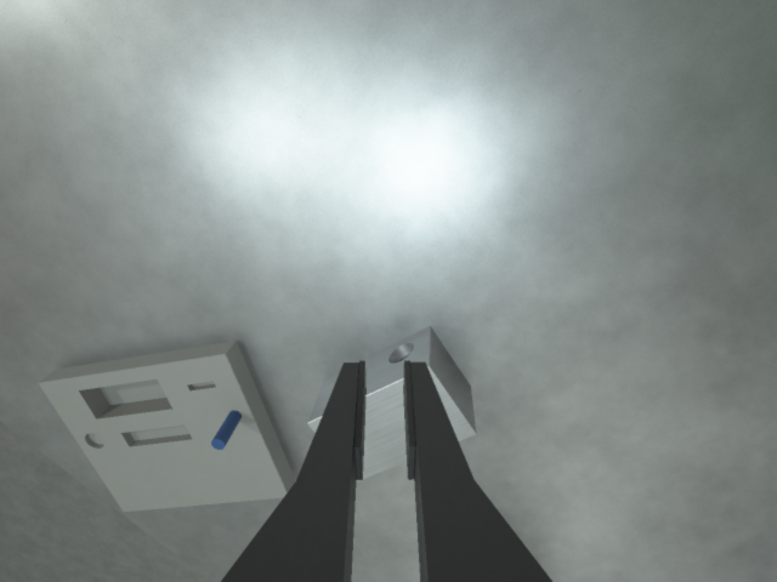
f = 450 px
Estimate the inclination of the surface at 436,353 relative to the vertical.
0°

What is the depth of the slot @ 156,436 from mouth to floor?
0.3 inches

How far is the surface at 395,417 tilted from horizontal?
0°

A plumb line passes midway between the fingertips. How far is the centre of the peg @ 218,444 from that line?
7.7 inches

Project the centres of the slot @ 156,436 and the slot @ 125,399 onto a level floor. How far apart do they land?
1.5 inches

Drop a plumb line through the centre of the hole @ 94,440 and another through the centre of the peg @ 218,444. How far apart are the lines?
5.0 inches

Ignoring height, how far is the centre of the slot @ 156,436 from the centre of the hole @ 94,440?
2.2 inches

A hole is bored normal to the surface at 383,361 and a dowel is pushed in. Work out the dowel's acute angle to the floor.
1°

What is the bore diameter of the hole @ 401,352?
0.8 inches

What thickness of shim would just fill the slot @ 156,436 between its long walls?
0.6 inches

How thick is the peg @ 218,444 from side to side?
0.4 inches

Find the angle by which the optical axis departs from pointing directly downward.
26°

